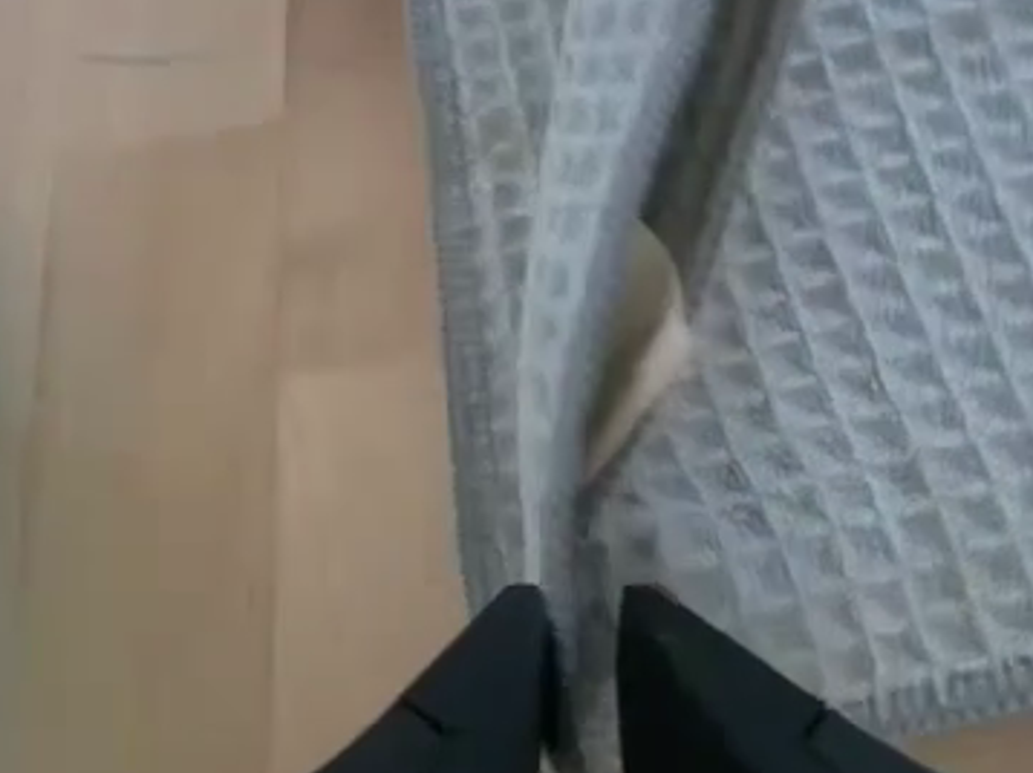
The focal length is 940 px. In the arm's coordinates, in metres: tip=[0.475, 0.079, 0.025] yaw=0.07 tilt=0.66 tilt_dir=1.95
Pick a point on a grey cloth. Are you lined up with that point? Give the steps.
Grey cloth: pixel (1008, 165)
Going straight down, the gripper lands at: (614, 647)
Error right in the image ≈ 0.059 m
Error up in the image ≈ 0.064 m
Image right, in the arm's axes = (cos(yaw), sin(yaw)) = (cos(0.07), sin(0.07)) = (0.998, 0.070)
Image up, in the arm's axes = (-sin(yaw), cos(yaw)) = (-0.070, 0.998)
Move = error right × image right + error up × image up = 0.059 × (0.998, 0.070) + 0.064 × (-0.070, 0.998) = (0.054, 0.068) m
Target = tip + move = (0.475, 0.079) + (0.054, 0.068) = (0.529, 0.147) m
Length of the move = √(0.054² + 0.068²) = 0.087 m
Lined up (within 0.02 m)? 0.087 ≥ 0.02, so no
